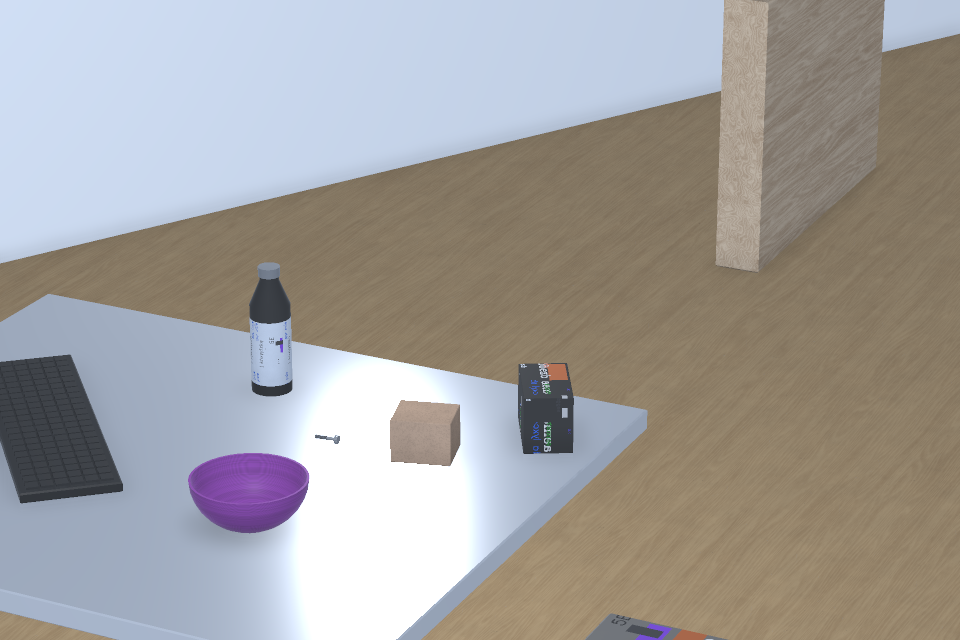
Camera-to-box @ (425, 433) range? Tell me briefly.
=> The depth of the box @ (425, 433) is 12.6 ft.
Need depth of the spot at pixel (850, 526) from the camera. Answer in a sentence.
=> The distance between the lens and the spot at pixel (850, 526) is 17.2 ft.
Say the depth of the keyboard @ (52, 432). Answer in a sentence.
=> From the look of it, the keyboard @ (52, 432) is 12.8 ft from the camera.
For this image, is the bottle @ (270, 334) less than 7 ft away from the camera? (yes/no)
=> No
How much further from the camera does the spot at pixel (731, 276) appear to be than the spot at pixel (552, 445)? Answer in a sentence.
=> Behind the spot at pixel (552, 445), at a greater camera distance, sits the spot at pixel (731, 276), by 8.2 ft.
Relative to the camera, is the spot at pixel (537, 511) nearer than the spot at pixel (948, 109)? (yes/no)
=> Yes
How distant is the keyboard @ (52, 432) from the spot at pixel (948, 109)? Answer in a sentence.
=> Measured point to point, the spot at pixel (948, 109) and the keyboard @ (52, 432) are 13.0 ft apart.
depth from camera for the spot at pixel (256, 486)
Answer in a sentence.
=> The spot at pixel (256, 486) lies at roughly 12.3 ft from the camera.
